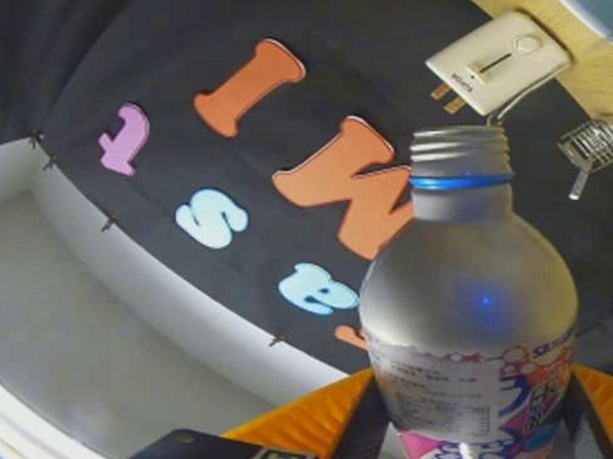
Work out how far the bottle at (x=467, y=351) is from the camera's viewpoint. Measure in mm. Roughly is fine.
87mm.
For the surface at (x=489, y=193) and the surface at (x=321, y=406), whose distance to the camera is larger?
The surface at (x=321, y=406).
Is the surface at (x=351, y=436) less than 80mm from the camera?
No.
camera-to-surface at (x=343, y=396) minus camera-to-surface at (x=540, y=332)? Measure in mm. Roughly is fine.
36mm.
Tell me the distance between the camera and the surface at (x=388, y=287). Measure in mm. Roughly is fine.
102mm.
Estimate the true distance between the surface at (x=388, y=287) and the bottle at (x=467, y=351). Measure in mm. Roughly is fine.
27mm.
Has the surface at (x=550, y=336) got more than 50mm of space between it and the camera?
Yes.
Between the surface at (x=351, y=436) and the surface at (x=550, y=336), how far is it? Measure in mm. Roughly is fine.
64mm.
